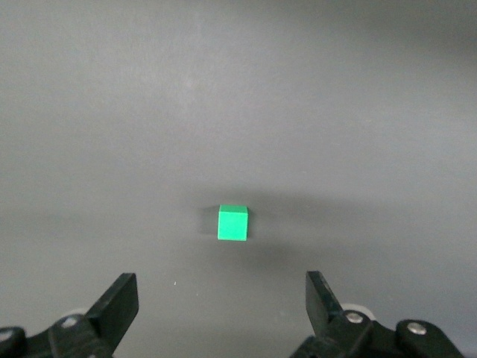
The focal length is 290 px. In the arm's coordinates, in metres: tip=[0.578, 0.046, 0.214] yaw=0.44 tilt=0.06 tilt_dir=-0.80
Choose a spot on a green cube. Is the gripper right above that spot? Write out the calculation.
Green cube: at (232, 215)
Going straight down, the gripper lands at: (229, 211)
Gap right in the image ≈ 0.004 m
Gap up in the image ≈ -0.005 m
Image right, in the arm's axes = (cos(yaw), sin(yaw)) = (cos(0.44), sin(0.44)) = (0.905, 0.426)
Image up, in the arm's axes = (-sin(yaw), cos(yaw)) = (-0.426, 0.905)
Move = gap right × image right + gap up × image up = 0.004 × (0.905, 0.426) + (-0.005) × (-0.426, 0.905) = (0.006, -0.003) m
Goal = tip + move = (0.578, 0.046) + (0.006, -0.003) = (0.584, 0.043) m
Length of the move = √(0.006² + (-0.003)²) = 0.007 m
Lined up (within 0.02 m)? 0.007 < 0.02, so yes
